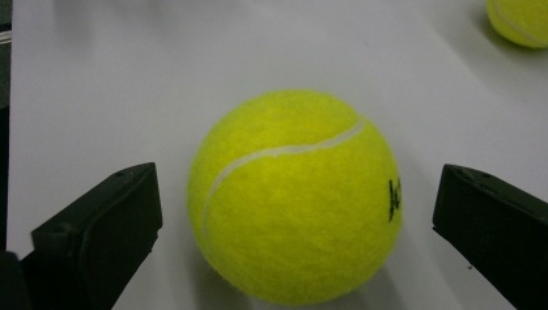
Find the distance between point (242, 212) and the camera.
Answer:
around 65 millimetres
Find the distance between point (275, 160) and the camera.
Answer:
around 65 millimetres
Find the distance between point (493, 42) and the camera.
Answer:
around 176 millimetres
